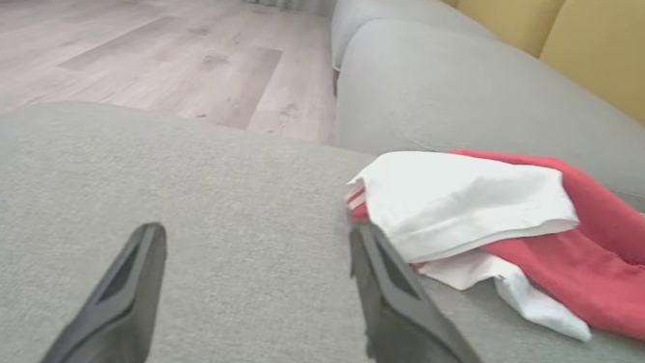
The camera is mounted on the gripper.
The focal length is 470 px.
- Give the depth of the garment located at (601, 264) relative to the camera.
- 33.4 cm
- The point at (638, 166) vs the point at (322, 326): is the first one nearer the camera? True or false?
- false
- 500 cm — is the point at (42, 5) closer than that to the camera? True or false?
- true
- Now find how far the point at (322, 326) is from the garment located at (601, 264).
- 20.2 cm
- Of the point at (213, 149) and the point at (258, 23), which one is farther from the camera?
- the point at (258, 23)
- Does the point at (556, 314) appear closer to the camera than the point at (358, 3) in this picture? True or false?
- true
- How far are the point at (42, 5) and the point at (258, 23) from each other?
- 120.6 cm
